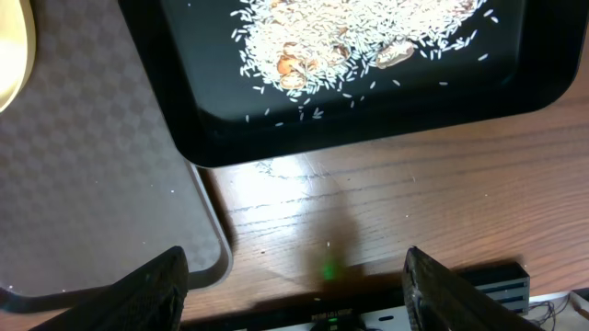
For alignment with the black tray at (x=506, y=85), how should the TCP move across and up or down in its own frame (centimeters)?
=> The in-plane displacement from the gripper axis to the black tray at (x=506, y=85) amounts to 16.4 cm right and 3.1 cm up.
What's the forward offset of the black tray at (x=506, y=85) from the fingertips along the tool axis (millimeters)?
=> To be level with the black tray at (x=506, y=85), the gripper must still advance 161 mm.
